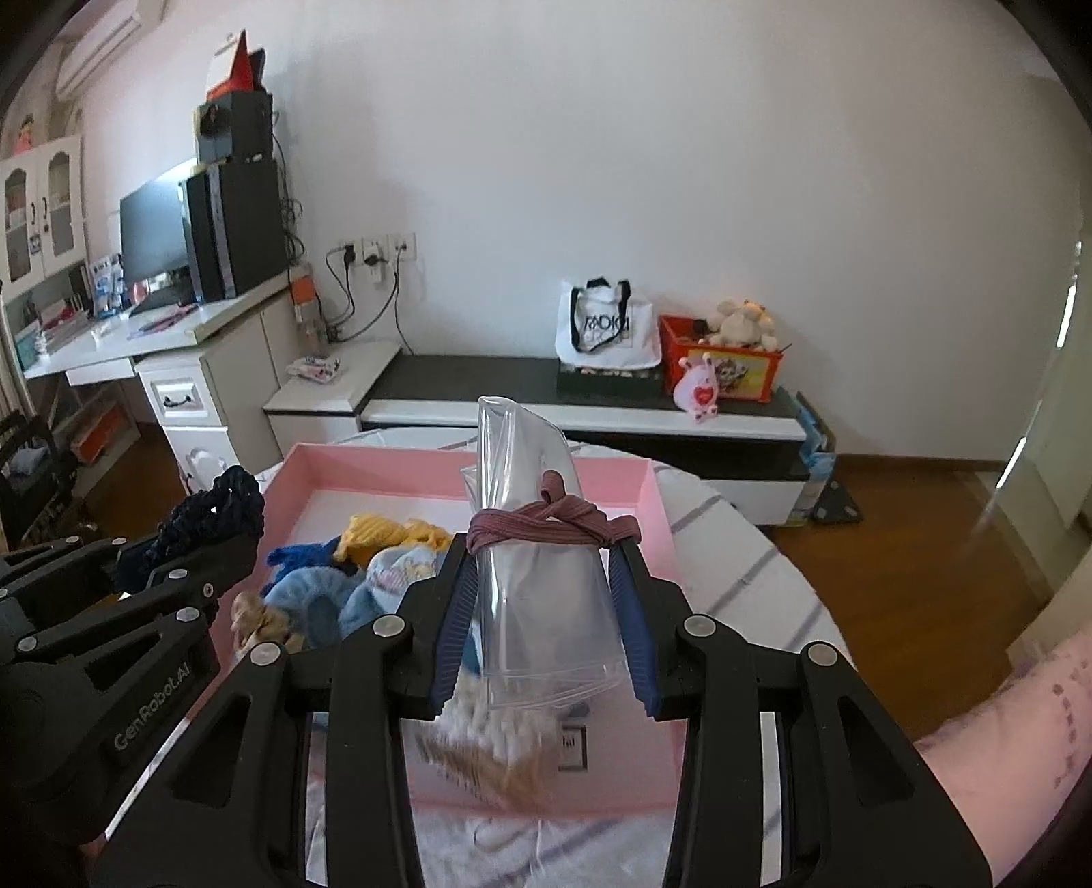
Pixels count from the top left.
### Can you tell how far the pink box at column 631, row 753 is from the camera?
approximately 181 mm

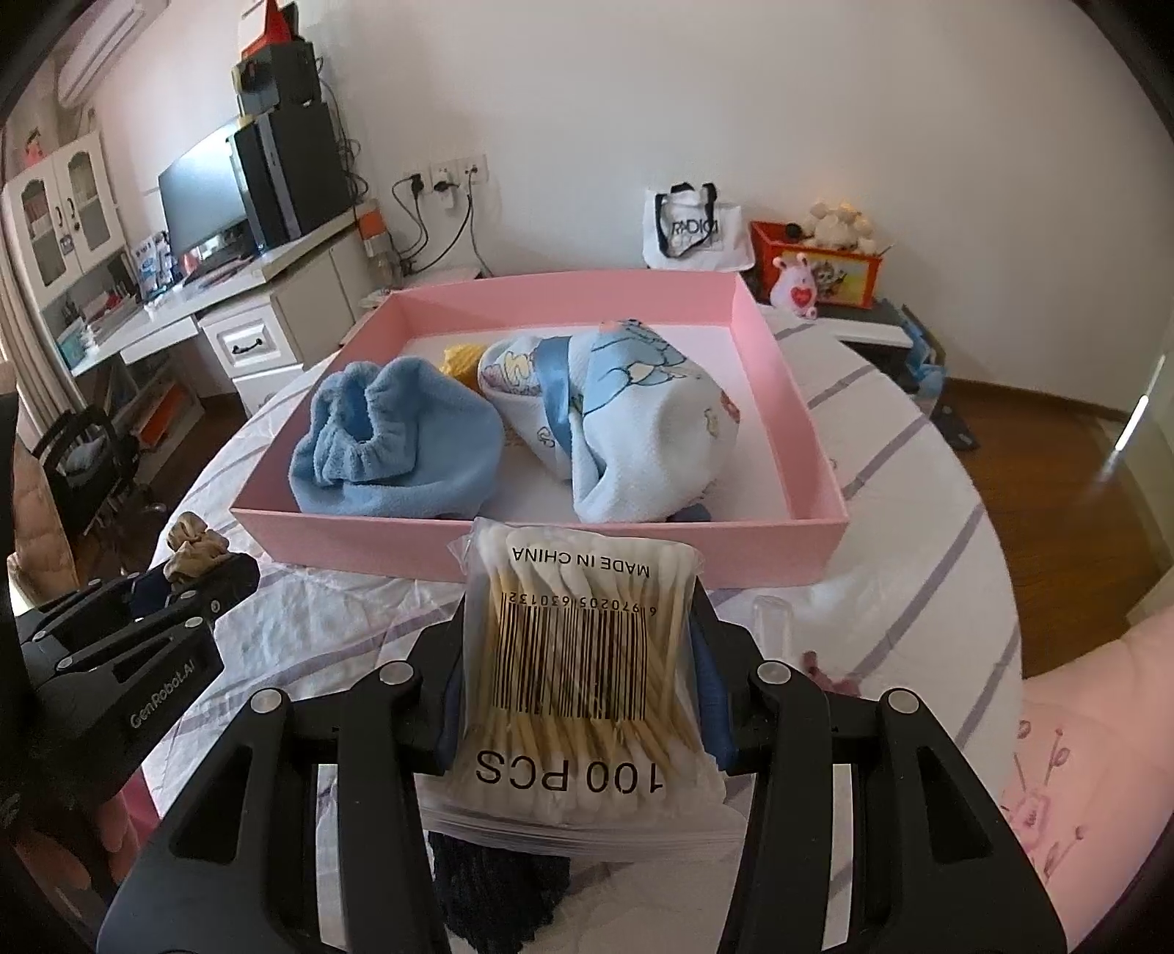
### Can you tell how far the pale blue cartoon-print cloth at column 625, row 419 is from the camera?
approximately 169 mm

